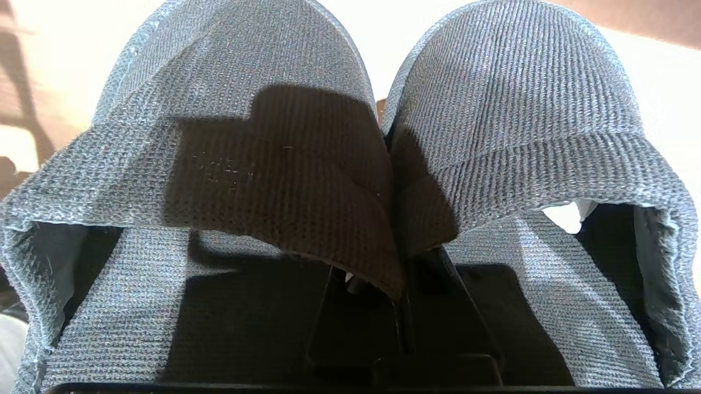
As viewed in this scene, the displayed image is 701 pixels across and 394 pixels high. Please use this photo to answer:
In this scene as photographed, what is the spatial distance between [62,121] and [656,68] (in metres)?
0.71

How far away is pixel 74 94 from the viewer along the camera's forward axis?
16.37 inches

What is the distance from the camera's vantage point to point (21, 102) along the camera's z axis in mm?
418

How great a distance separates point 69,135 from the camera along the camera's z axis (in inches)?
16.97

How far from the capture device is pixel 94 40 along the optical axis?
0.40 metres

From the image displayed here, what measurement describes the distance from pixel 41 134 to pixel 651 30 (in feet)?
2.40

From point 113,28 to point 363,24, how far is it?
281 mm

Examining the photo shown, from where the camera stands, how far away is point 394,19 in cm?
39.1

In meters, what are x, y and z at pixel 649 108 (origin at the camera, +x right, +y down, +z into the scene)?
(0.360, -0.107, 0.424)

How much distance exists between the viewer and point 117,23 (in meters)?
0.39

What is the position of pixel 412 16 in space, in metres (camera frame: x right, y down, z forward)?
(0.067, -0.201, 0.390)

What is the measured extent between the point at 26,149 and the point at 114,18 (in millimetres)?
203

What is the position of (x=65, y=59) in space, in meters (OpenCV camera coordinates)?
(-0.330, -0.159, 0.403)

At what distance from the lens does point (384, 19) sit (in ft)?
1.28

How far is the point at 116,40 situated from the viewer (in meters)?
0.40

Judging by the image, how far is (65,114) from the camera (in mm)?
423
